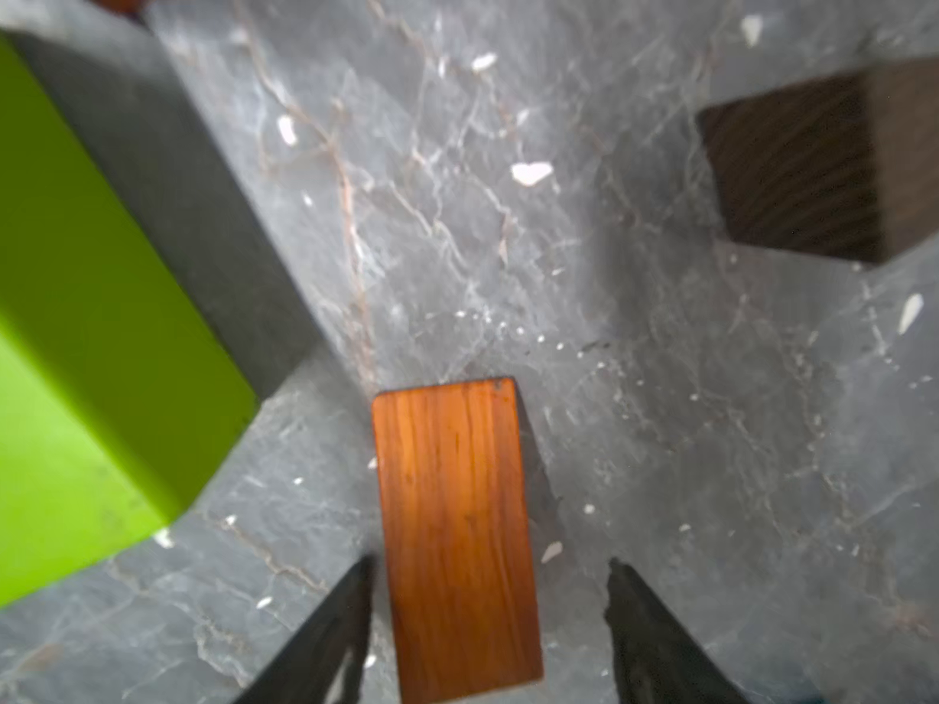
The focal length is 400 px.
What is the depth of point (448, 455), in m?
0.078
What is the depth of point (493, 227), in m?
0.072
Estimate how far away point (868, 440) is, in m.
0.109
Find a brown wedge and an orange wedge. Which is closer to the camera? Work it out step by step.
Brown wedge: at (871, 160), depth ≈ 5.0 cm
Orange wedge: at (458, 528), depth ≈ 7.9 cm
Comparison: 5.0 < 7.9
Closer to the camera: brown wedge
